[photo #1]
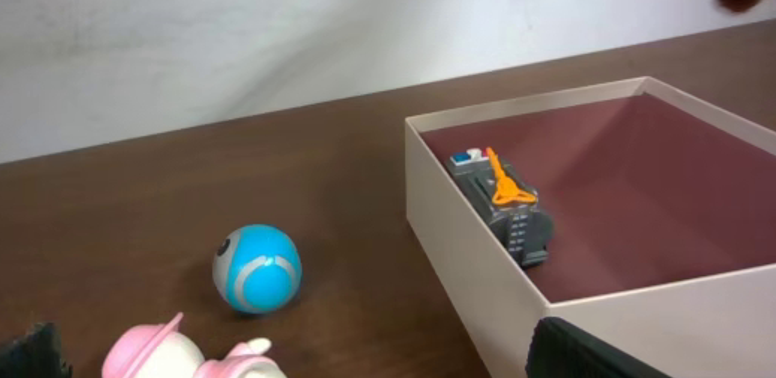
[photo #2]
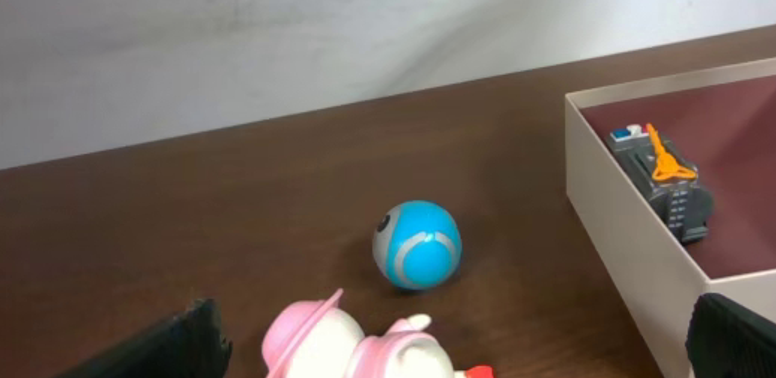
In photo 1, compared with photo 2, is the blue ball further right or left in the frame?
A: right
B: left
B

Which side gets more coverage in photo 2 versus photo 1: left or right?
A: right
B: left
B

